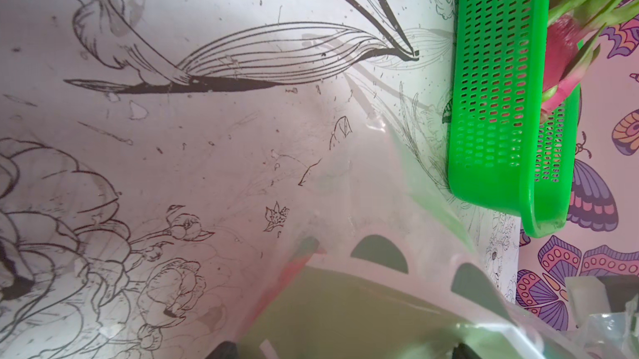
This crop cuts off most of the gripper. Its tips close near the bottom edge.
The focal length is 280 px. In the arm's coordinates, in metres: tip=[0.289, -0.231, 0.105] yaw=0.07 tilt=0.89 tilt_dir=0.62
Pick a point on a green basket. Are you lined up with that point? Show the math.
Green basket: at (510, 155)
Where the gripper would land if it went straight down: (229, 290)
Error right in the image ≈ 0.238 m
Error up in the image ≈ 0.082 m
Image right, in the arm's axes = (cos(yaw), sin(yaw)) = (cos(0.07), sin(0.07)) = (0.998, 0.070)
Image up, in the arm's axes = (-sin(yaw), cos(yaw)) = (-0.070, 0.998)
Move = error right · image right + error up · image up = 0.238 · (0.998, 0.070) + 0.082 · (-0.070, 0.998) = (0.232, 0.098) m
Target = tip + move = (0.289, -0.231) + (0.232, 0.098) = (0.521, -0.133) m
Length of the move = √(0.232² + 0.098²) = 0.252 m
Lined up (within 0.02 m)? 0.252 ≥ 0.02, so no
